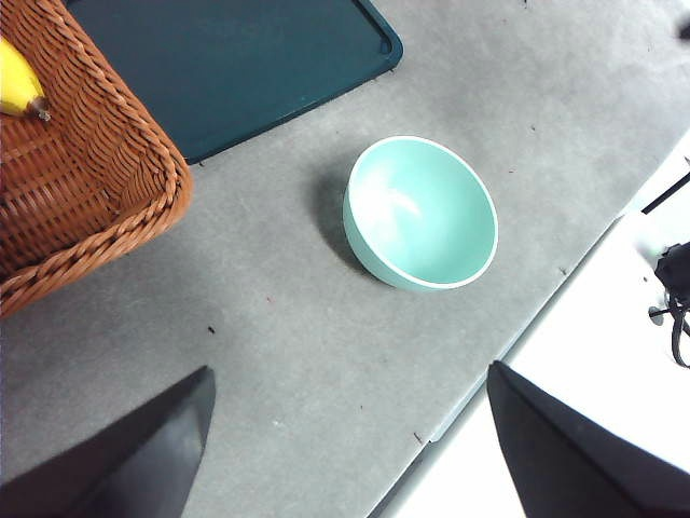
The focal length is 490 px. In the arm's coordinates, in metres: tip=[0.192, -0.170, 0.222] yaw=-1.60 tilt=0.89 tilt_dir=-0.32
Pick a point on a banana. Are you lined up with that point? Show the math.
Banana: pixel (23, 97)
Where the gripper would land, going straight down: (244, 458)
Gap right in the picture ≈ -0.150 m
Gap up in the picture ≈ 0.181 m
Picture right, in the arm's axes = (cos(yaw), sin(yaw)) = (cos(-1.60), sin(-1.60)) = (-0.029, -1.000)
Picture up, in the arm's axes = (-sin(yaw), cos(yaw)) = (1.000, -0.029)
Move = gap right × picture right + gap up × picture up = -0.150 × (-0.029, -1.000) + 0.181 × (1.000, -0.029) = (0.185, 0.145) m
Goal = tip + move = (0.192, -0.170) + (0.185, 0.145) = (0.377, -0.025) m
Distance to move = √(0.185² + 0.145²) = 0.235 m
Lined up (within 0.02 m)? 0.235 ≥ 0.02, so no
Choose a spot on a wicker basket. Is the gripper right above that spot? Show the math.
Wicker basket: pixel (97, 180)
Where the gripper would land, going straight down: (244, 458)
Gap right in the picture ≈ -0.111 m
Gap up in the picture ≈ 0.158 m
Picture right, in the arm's axes = (cos(yaw), sin(yaw)) = (cos(-1.60), sin(-1.60)) = (-0.029, -1.000)
Picture up, in the arm's axes = (-sin(yaw), cos(yaw)) = (1.000, -0.029)
Move = gap right × picture right + gap up × picture up = -0.111 × (-0.029, -1.000) + 0.158 × (1.000, -0.029) = (0.161, 0.106) m
Goal = tip + move = (0.192, -0.170) + (0.161, 0.106) = (0.353, -0.064) m
Distance to move = √(0.161² + 0.106²) = 0.193 m
Lined up (within 0.02 m)? 0.193 ≥ 0.02, so no
